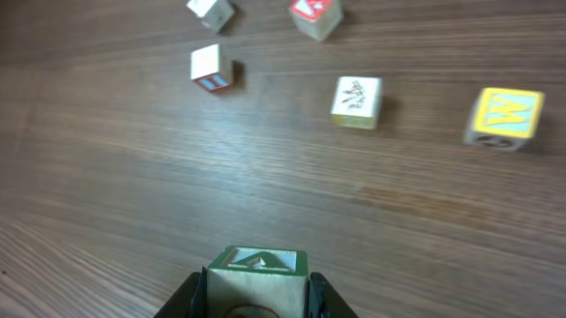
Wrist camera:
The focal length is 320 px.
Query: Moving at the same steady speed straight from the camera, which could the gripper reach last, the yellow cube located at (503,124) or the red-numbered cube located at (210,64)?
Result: the red-numbered cube
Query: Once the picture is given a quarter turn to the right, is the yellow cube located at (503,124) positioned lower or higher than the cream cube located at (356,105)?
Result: lower
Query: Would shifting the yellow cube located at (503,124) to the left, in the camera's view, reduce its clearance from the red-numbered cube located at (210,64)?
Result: yes
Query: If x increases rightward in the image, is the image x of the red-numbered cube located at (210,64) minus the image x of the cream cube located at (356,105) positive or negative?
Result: negative
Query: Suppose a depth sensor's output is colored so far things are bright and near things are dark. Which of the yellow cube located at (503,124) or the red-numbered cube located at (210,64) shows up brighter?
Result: the red-numbered cube
